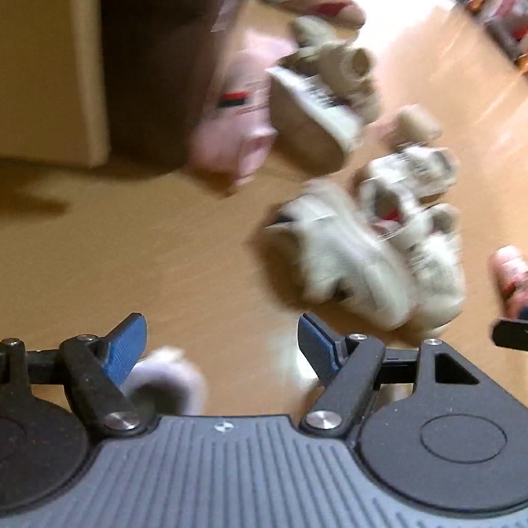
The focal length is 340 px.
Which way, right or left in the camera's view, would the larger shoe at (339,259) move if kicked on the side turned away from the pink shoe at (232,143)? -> left
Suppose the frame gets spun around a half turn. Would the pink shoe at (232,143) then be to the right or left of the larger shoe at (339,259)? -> right
